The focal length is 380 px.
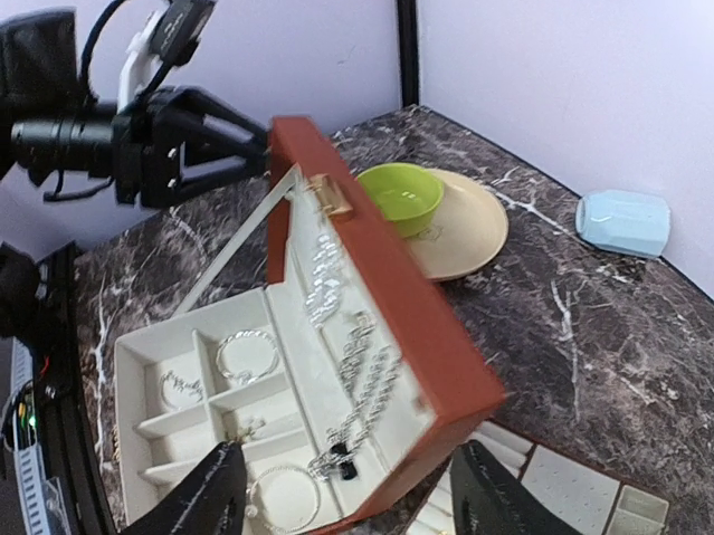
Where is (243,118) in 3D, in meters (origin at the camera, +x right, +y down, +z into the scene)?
(-0.087, -0.114, 0.270)

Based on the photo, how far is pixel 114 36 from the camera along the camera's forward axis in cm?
39.7

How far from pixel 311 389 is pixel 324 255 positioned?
11.5 cm

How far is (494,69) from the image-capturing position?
1.800ft

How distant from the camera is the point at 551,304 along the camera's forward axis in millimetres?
387

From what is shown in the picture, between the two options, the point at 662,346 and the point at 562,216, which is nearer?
the point at 662,346

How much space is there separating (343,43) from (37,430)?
2.503 ft

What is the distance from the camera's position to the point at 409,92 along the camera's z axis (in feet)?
2.443

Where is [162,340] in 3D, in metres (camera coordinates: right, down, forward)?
(-0.198, 0.074, 0.351)

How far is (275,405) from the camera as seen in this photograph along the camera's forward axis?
33.2 centimetres

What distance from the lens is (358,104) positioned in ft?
2.366

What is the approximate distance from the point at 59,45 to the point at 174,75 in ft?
1.193

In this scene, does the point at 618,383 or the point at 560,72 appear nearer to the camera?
the point at 618,383

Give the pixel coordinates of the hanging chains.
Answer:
[365,420]

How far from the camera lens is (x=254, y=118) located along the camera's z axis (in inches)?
24.32

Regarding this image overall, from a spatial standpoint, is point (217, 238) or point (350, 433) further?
point (217, 238)

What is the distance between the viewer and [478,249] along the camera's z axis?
1.425 ft

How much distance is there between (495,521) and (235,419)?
0.308 meters
